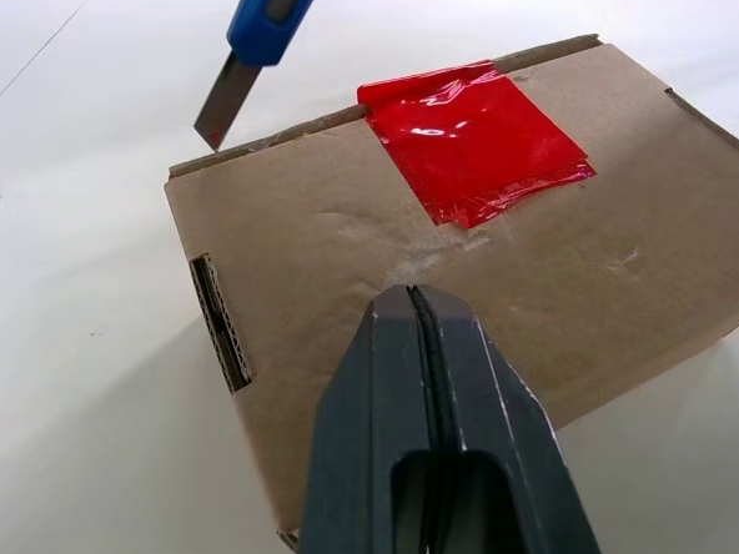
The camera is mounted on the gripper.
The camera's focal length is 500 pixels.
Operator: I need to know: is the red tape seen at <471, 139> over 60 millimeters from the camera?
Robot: Yes
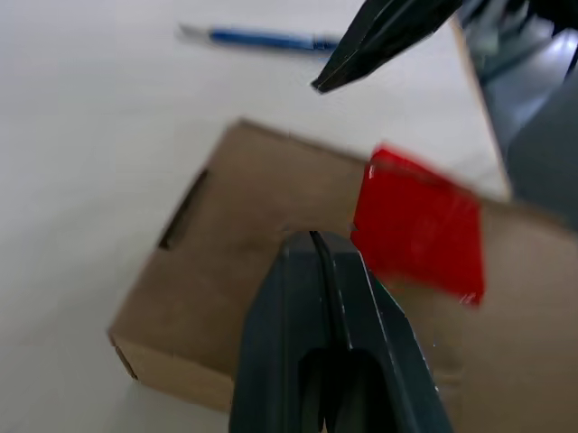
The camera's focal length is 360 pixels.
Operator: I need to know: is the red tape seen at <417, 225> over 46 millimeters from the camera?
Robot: Yes
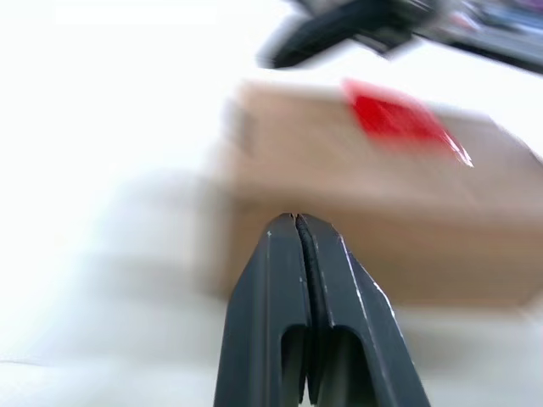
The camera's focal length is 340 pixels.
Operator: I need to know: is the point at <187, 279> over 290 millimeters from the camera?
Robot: No
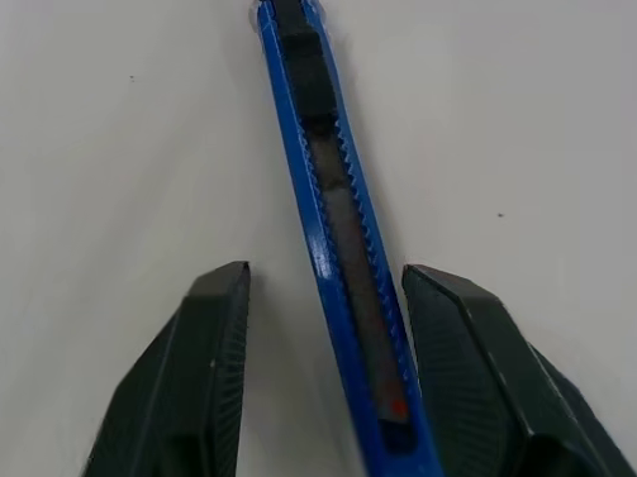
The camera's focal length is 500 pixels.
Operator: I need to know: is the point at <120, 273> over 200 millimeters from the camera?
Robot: No
